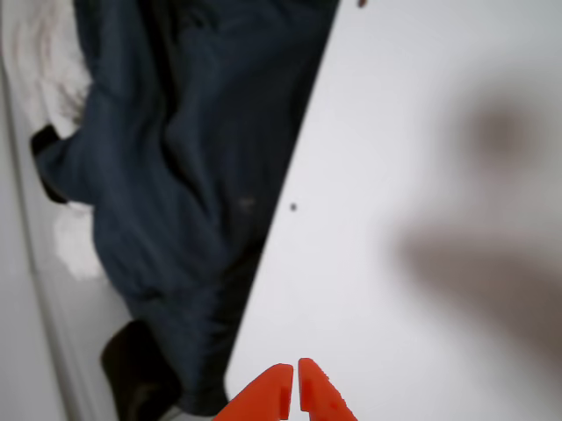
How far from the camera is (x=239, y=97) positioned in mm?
366

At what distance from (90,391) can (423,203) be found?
4.015ft

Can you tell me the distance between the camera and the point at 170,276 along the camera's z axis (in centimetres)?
58.6

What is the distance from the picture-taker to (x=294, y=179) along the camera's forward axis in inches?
11.47

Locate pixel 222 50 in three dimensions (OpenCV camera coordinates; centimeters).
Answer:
(-6.4, -18.5, 34.4)

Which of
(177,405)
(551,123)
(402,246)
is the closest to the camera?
(551,123)

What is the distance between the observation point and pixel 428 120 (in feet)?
0.628

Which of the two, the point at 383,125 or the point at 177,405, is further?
the point at 177,405

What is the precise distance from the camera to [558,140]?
144 millimetres

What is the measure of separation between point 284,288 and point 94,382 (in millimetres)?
1048

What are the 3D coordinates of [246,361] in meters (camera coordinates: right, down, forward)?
(-0.042, 0.189, 0.392)

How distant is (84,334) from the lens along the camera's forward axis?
1.054m

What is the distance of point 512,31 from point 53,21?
1.075 m

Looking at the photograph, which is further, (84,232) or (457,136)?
(84,232)

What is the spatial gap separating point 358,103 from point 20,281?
1.296 m

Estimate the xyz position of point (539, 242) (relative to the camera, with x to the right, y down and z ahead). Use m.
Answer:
(0.132, 0.014, 0.154)

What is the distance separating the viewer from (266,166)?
0.423 metres

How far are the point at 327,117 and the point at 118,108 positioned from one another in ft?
1.196

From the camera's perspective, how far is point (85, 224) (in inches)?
37.50

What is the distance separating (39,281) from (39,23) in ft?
2.699

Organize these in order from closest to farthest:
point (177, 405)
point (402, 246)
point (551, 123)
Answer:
point (551, 123), point (402, 246), point (177, 405)

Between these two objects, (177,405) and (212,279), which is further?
(177,405)

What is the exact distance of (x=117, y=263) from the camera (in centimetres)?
64.6
